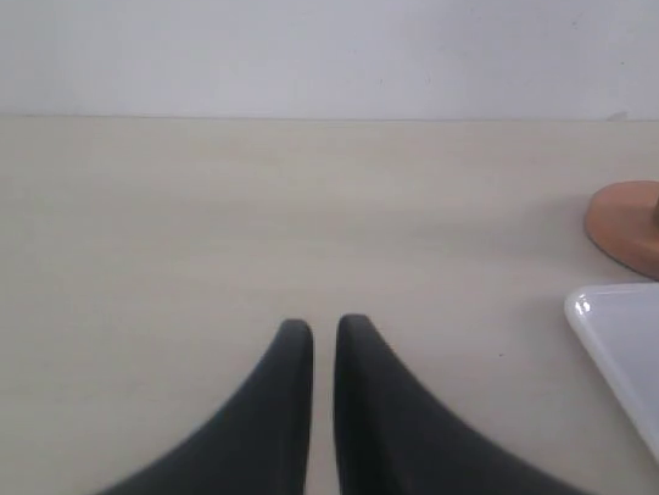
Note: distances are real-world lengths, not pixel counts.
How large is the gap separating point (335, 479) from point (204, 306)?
0.16 m

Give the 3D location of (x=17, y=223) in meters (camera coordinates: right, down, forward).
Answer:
(-0.255, -0.020, 0.492)

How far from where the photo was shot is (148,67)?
0.65 m

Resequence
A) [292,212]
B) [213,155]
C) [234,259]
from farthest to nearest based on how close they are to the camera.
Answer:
[213,155] > [292,212] > [234,259]

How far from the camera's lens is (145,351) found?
374mm

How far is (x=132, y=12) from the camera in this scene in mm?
610

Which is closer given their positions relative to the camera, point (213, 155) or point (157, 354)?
point (157, 354)

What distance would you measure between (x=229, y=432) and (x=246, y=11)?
23.76 inches

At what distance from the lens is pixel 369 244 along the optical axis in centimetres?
47.6

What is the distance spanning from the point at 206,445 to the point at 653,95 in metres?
0.74

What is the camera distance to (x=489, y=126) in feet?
2.23

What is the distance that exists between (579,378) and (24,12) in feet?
2.00

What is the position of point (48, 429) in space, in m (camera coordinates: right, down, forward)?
(-0.150, 0.097, 0.325)

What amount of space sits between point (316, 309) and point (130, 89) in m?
0.39

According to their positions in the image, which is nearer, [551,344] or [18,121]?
[551,344]

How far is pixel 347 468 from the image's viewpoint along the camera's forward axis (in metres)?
0.10

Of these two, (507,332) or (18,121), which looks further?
(18,121)

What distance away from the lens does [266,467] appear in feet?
0.21

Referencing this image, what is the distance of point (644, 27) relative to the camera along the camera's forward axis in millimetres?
633

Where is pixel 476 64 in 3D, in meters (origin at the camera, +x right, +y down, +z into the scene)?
(0.161, -0.200, 0.652)

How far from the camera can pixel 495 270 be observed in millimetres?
452

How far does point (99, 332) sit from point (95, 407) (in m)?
0.06

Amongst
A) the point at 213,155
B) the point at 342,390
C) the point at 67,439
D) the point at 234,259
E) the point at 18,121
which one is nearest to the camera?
the point at 342,390
